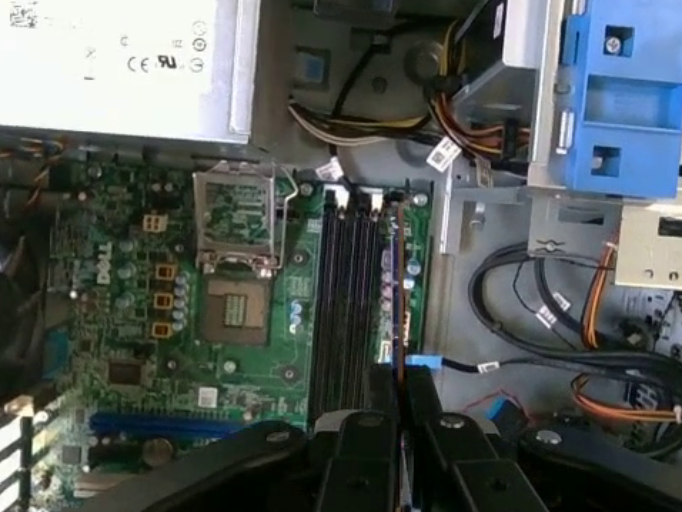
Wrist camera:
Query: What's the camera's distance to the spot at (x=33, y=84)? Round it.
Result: From where the picture was taken, the spot at (x=33, y=84) is about 21cm away.
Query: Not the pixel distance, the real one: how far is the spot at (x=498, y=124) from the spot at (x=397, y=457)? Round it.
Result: The actual distance between the spot at (x=498, y=124) and the spot at (x=397, y=457) is close to 26cm.
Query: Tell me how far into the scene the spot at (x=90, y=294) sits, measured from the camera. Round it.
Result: Looking through the camera, the spot at (x=90, y=294) is about 36cm away.
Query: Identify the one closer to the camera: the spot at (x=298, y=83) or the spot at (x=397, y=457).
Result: Looking at the spot at (x=298, y=83) and the spot at (x=397, y=457), the camera sits closer to the spot at (x=397, y=457).
